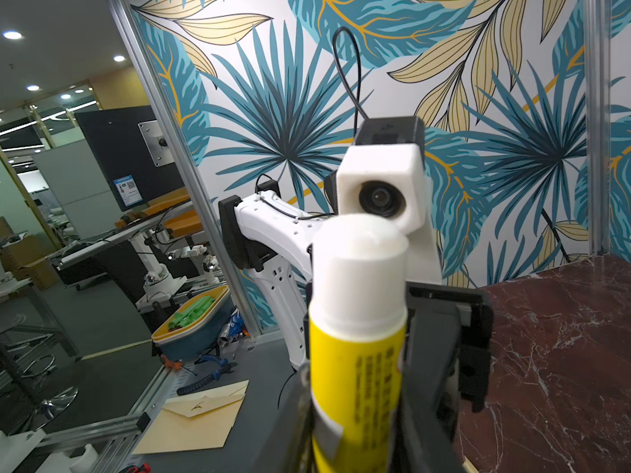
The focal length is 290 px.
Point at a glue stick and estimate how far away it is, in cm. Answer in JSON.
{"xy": [348, 383], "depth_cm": 6.9}
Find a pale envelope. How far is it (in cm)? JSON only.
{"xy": [192, 424], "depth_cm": 64.8}
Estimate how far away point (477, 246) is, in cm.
82.4
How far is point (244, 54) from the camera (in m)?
0.658
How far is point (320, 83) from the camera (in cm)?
68.0
